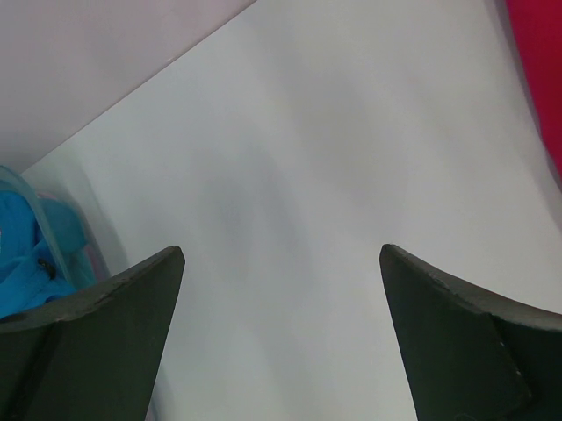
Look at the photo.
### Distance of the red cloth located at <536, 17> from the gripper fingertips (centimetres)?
25.0

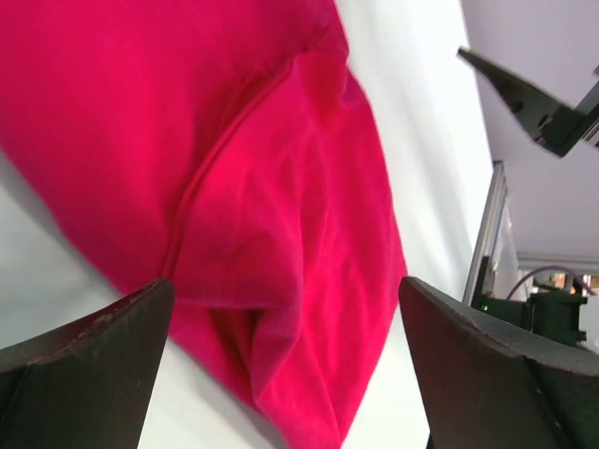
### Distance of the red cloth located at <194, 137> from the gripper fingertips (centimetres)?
7.9

